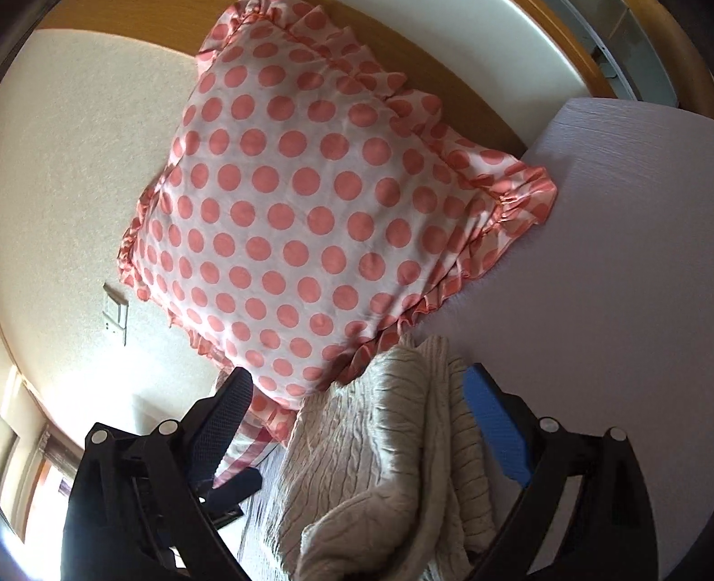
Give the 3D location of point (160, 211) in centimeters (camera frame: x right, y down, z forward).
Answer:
(-25.2, -10.2, 28.2)

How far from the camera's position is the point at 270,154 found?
0.240 metres

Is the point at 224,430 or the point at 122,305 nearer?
the point at 224,430

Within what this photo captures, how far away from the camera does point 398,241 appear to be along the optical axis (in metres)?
0.274

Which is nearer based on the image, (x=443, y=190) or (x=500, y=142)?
(x=443, y=190)

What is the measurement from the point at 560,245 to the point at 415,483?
199 mm

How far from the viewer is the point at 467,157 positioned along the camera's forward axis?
0.268m

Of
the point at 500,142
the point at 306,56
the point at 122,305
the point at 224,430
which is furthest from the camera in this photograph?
the point at 122,305

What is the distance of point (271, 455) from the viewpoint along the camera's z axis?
0.450 meters

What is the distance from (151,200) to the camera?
12.26 inches

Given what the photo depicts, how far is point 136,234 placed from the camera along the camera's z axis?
350mm

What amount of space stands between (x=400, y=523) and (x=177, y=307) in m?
0.380

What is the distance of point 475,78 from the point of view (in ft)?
0.866

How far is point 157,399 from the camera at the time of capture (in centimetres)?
64.6

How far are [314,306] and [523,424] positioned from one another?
0.258 metres

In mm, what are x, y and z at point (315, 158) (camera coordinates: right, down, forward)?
(-40, -127, 245)

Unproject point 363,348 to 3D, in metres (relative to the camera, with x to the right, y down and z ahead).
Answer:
(0.008, 0.075, 0.355)

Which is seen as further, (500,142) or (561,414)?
(500,142)

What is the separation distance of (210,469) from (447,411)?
146mm

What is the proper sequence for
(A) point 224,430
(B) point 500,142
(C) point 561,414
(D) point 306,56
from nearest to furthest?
(A) point 224,430 < (C) point 561,414 < (D) point 306,56 < (B) point 500,142

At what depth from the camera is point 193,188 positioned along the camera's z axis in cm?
25.6

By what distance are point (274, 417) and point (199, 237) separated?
11.99 inches

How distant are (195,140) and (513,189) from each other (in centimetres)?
34.6
